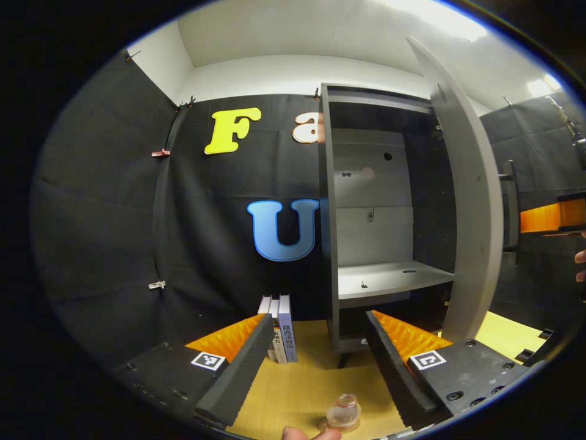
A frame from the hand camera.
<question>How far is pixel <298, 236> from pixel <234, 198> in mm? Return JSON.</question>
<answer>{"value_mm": 352}</answer>
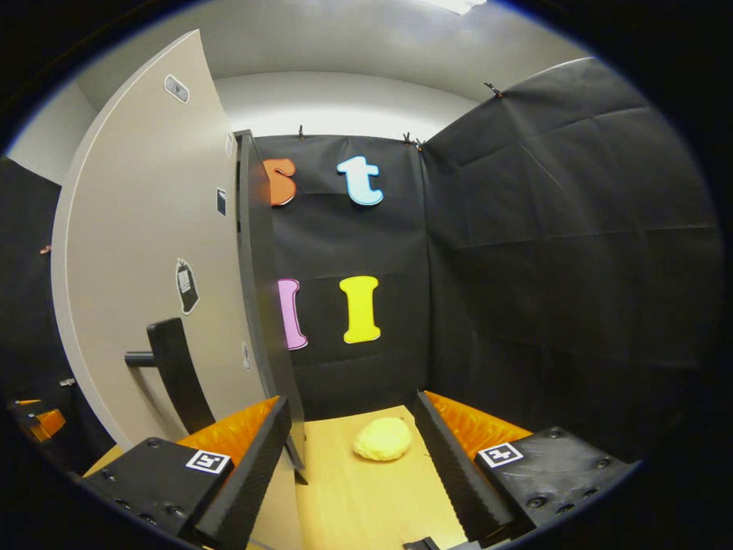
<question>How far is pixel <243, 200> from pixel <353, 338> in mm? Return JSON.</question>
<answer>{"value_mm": 683}</answer>
